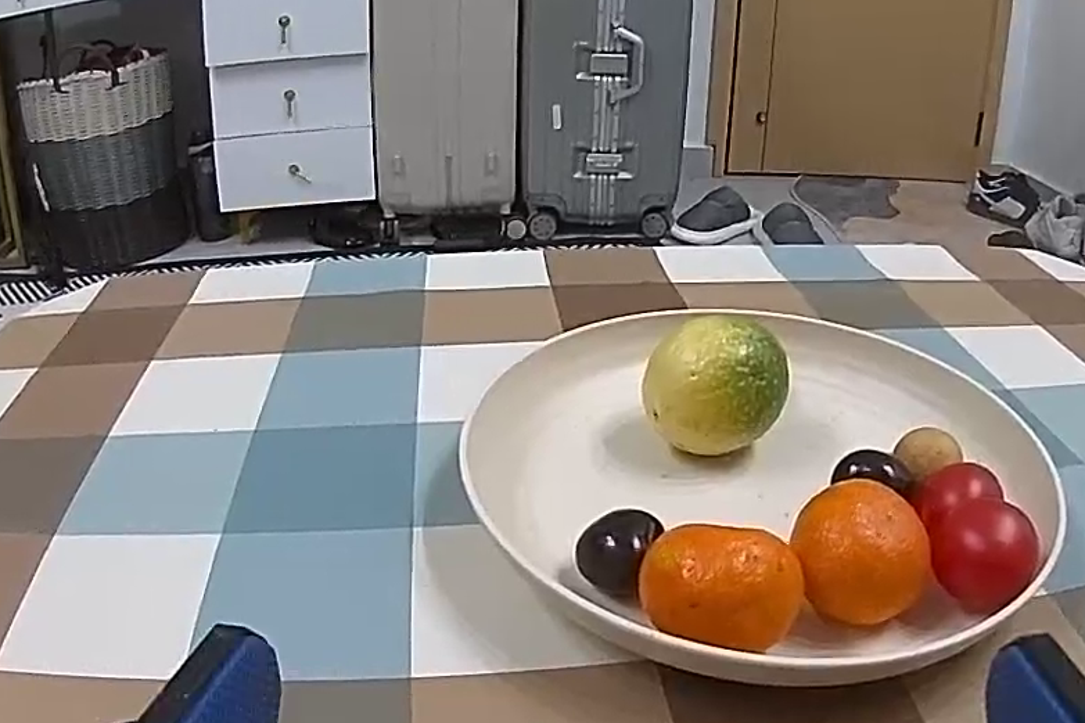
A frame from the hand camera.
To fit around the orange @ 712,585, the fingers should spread 2.9 centimeters.
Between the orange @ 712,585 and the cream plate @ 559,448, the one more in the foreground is the orange.
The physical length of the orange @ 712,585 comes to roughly 4.1 centimeters.
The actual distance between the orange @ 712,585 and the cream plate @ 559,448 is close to 11.5 centimeters.
